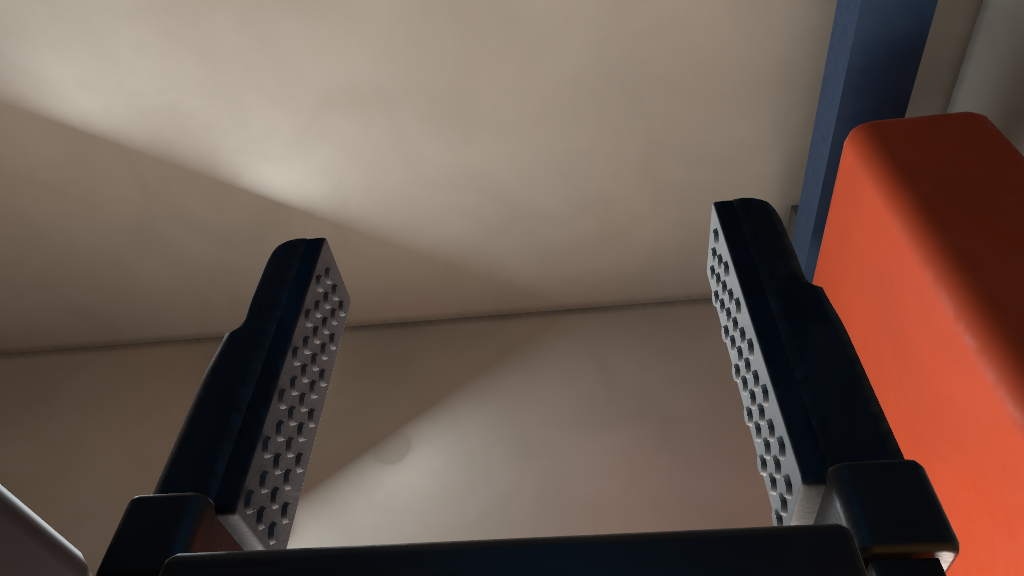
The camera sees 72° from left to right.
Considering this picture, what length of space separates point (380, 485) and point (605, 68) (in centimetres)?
135.3

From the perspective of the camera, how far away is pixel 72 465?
2288 mm

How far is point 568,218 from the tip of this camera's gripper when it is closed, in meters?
2.119

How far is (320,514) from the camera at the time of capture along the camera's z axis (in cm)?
204.0

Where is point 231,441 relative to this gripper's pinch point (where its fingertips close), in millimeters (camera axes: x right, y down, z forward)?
(-39, 27, -35)

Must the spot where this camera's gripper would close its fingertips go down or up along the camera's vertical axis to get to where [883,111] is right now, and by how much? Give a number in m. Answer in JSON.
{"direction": "up", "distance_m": 0.385}

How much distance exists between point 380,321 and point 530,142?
931 millimetres

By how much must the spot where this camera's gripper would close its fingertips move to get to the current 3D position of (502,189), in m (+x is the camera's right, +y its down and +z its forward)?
(-0.031, -0.296, 2.028)

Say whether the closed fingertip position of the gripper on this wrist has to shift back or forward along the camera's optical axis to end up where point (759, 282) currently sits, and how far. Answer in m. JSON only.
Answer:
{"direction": "back", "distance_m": 0.025}

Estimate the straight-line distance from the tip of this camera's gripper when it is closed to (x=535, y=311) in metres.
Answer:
2.397

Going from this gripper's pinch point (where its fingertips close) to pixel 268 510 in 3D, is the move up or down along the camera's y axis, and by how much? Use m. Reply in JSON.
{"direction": "down", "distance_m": 0.037}

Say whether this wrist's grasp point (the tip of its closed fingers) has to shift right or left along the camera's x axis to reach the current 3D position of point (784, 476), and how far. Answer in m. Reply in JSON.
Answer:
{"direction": "right", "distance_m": 0.032}

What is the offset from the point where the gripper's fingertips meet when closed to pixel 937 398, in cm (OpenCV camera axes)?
(67.4, 18.2, 98.4)

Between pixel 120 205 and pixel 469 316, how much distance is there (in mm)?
1190

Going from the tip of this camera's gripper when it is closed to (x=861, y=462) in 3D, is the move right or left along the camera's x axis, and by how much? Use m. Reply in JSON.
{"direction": "right", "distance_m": 0.038}

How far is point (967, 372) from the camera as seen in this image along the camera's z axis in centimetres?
102.0

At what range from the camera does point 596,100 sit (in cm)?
194.6

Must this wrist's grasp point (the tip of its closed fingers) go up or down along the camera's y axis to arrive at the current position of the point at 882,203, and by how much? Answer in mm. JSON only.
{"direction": "up", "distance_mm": 145}

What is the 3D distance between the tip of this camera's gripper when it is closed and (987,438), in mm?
1101

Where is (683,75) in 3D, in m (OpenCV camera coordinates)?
(0.462, -0.572, 1.891)
